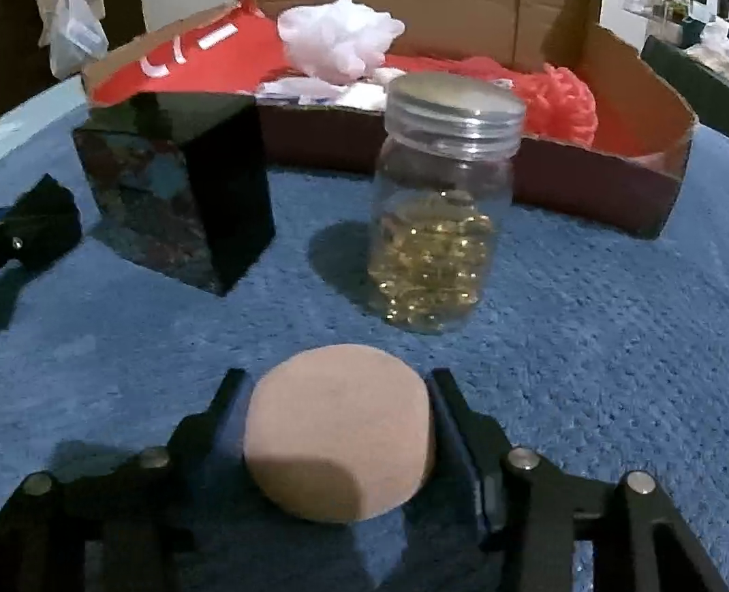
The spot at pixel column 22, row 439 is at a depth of 101 millimeters.
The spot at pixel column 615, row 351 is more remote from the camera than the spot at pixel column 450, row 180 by 28 millimeters.
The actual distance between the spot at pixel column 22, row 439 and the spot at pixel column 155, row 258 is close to 91 millimeters.
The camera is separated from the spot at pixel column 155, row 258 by 156 millimeters.
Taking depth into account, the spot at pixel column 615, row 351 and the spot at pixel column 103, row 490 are 162 millimeters apart.
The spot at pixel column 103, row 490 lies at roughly 66 millimeters from the camera.
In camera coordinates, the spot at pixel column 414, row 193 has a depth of 113 millimeters.
